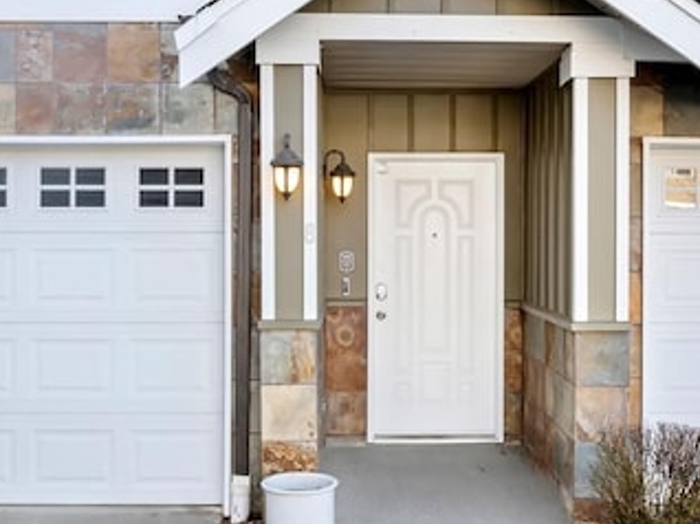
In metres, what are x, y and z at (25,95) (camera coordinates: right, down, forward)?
(-1.99, -1.02, 5.26)

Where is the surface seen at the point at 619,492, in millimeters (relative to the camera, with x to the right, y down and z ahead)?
(1329, 1136, 4490)

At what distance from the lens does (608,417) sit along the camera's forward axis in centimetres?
510

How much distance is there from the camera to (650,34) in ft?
15.7

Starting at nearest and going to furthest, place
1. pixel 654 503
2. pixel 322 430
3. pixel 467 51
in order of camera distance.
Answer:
pixel 654 503 → pixel 467 51 → pixel 322 430

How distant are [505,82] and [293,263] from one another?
2140 mm

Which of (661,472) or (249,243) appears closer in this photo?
(661,472)

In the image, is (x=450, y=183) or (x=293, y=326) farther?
(x=450, y=183)

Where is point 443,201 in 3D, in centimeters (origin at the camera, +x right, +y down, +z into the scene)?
(66, -44, 636)

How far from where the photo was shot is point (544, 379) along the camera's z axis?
5.76 m

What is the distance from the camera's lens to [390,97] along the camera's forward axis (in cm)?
630

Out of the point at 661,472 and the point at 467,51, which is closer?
the point at 661,472

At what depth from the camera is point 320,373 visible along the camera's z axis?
18.7 ft

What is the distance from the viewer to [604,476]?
4.65 m

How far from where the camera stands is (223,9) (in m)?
4.56

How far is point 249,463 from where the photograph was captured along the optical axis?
5257 millimetres

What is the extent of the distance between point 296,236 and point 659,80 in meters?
2.38

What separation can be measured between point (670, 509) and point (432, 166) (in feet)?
9.59

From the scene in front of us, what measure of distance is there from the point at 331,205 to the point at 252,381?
1.57 meters

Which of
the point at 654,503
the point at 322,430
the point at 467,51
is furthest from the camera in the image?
the point at 322,430

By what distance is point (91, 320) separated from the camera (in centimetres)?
538

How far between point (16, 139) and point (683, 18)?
12.6 ft

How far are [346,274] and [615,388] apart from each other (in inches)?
80.8
